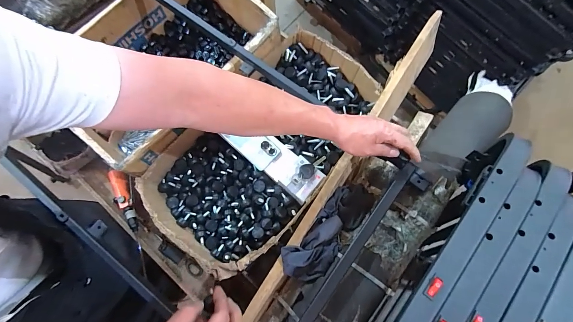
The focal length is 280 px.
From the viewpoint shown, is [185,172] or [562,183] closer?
[562,183]

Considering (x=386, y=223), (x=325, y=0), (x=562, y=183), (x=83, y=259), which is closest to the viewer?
(x=562, y=183)

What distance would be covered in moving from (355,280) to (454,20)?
1.054 metres

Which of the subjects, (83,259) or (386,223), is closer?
(83,259)

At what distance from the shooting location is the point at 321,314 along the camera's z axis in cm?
50.5

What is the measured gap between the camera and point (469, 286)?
13.70 inches

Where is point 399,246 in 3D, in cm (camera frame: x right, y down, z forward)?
(21.6, 16.3, 53.5)

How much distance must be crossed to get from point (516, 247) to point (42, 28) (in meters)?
0.584

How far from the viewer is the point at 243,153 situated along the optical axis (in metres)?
0.710

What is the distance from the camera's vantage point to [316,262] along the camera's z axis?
547 mm

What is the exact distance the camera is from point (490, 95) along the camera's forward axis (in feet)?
2.123

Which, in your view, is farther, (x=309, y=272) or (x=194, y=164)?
(x=194, y=164)

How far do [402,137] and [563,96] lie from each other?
5.917 ft

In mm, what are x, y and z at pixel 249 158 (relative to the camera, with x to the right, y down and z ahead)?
(-92, -7, 706)

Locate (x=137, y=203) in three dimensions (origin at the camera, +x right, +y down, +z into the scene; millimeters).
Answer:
(-405, 115, 763)

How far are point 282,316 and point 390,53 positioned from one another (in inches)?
51.64

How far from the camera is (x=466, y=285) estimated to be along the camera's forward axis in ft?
1.141

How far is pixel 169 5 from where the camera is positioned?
0.660m

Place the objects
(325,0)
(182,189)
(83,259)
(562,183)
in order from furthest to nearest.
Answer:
(325,0), (182,189), (83,259), (562,183)

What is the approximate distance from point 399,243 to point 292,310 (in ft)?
0.790

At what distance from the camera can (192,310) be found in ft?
1.296

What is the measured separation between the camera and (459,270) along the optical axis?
35.5 centimetres

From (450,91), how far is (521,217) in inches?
43.71
